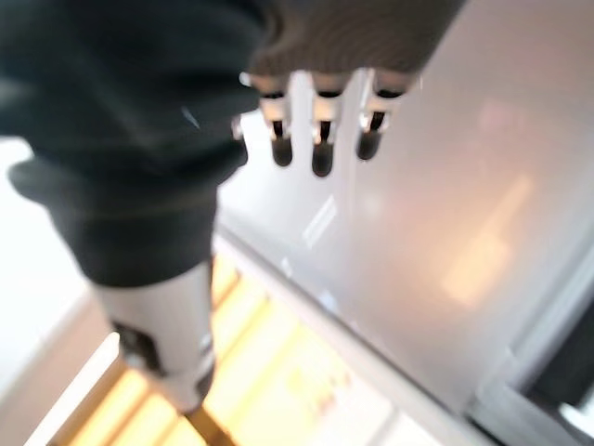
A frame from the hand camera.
Depth ordering question: pixel x=461, y=337 in front of pixel x=211, y=239 relative to the camera? (yes/no)
no
Depth ordering question: pixel x=112, y=229 in front of pixel x=176, y=338 relative to the camera? (yes/no)
yes
Depth ordering question: pixel x=462, y=147 in front of pixel x=390, y=56 relative to the camera? (yes/no)
no
What's the camera depth reading for pixel x=75, y=209 in cm?
6.1
In the actual world, pixel x=462, y=147 is how far from pixel x=176, y=338 in cm?
52.4
